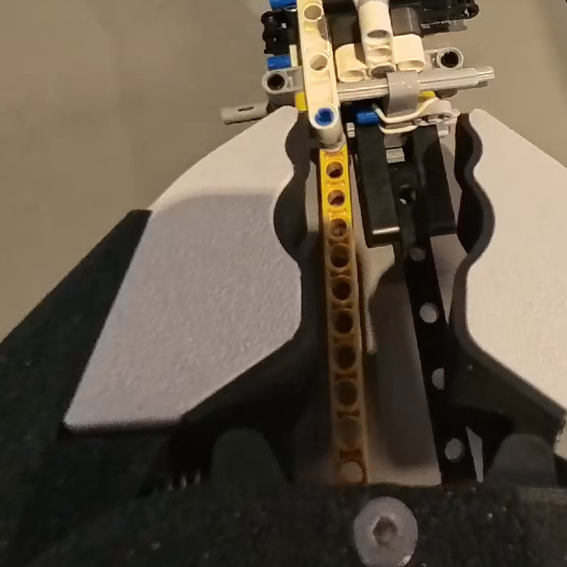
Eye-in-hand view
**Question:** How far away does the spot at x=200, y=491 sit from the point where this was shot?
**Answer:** ~6.1 centimetres

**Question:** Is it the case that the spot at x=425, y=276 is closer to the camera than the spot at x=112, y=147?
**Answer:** yep

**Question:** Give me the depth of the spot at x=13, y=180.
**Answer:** ~18.7 centimetres

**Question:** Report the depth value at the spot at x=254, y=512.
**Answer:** ~5.9 centimetres

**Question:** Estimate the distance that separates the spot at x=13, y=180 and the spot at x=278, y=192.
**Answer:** ~12.2 centimetres

